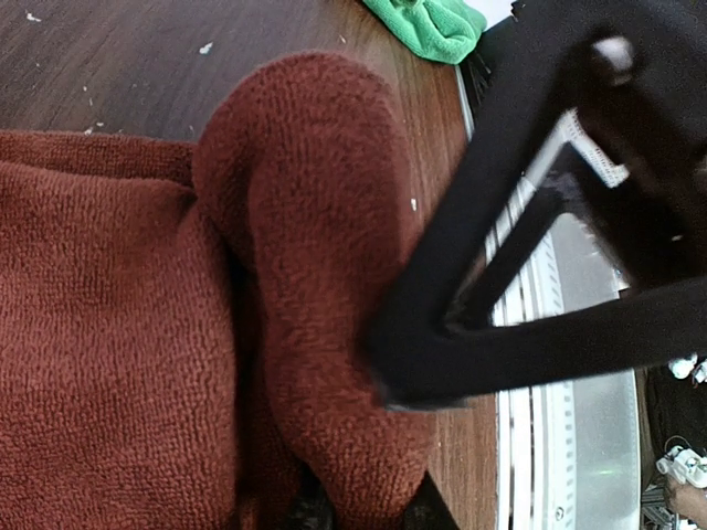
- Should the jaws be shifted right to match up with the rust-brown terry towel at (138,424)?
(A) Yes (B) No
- (B)
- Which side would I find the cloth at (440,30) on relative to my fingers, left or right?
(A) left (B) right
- (B)
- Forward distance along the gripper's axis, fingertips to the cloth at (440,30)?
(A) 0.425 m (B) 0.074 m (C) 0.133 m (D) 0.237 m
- (D)
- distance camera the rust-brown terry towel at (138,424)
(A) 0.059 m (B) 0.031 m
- (A)
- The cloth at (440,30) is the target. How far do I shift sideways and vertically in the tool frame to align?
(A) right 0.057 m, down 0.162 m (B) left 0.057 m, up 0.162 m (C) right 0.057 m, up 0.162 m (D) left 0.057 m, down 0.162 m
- (C)
